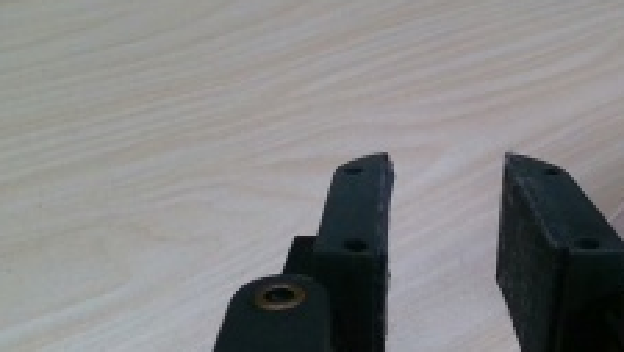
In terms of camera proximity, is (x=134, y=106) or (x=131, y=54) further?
(x=131, y=54)

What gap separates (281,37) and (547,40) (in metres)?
0.134

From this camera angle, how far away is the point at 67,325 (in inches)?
7.63

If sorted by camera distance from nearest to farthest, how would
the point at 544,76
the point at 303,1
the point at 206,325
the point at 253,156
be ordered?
the point at 206,325
the point at 253,156
the point at 544,76
the point at 303,1

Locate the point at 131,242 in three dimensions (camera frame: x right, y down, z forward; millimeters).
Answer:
(-60, 23, 214)

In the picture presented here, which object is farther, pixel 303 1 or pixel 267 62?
pixel 303 1

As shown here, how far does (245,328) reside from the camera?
0.233ft

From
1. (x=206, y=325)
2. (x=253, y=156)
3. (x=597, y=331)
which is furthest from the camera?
(x=253, y=156)

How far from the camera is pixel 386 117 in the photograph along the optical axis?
0.256 meters

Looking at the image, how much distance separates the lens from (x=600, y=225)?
8.1 centimetres

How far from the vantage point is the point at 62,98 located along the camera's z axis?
0.855ft

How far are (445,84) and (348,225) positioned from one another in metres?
0.197

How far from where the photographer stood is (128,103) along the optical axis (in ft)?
0.850

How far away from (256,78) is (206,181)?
0.201 feet

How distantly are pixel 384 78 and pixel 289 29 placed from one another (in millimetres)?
55

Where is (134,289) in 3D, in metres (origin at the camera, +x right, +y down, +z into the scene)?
(-0.056, 0.037, 0.202)

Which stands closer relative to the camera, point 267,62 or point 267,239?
point 267,239

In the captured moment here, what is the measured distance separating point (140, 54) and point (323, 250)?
221 millimetres

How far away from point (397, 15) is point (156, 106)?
128mm

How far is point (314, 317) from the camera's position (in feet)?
0.236

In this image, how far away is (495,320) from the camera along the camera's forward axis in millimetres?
192

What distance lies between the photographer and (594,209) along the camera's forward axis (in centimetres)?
8.6

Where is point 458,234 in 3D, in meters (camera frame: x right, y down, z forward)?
(0.054, 0.021, 0.216)
